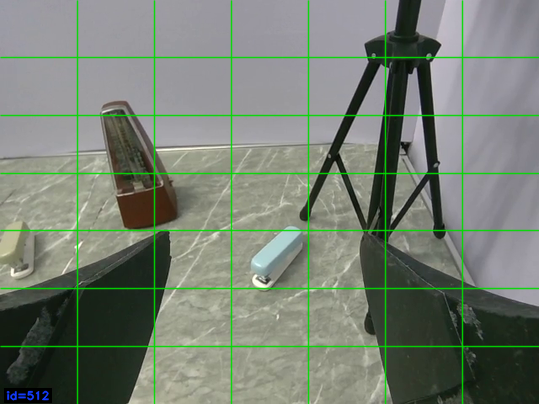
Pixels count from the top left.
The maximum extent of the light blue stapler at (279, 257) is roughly 10.5 centimeters.
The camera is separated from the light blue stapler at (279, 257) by 46.2 centimeters.
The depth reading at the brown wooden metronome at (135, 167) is 54.1 centimeters.
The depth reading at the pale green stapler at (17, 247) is 50.1 centimeters.
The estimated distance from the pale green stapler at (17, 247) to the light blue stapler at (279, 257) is 40.1 centimeters.
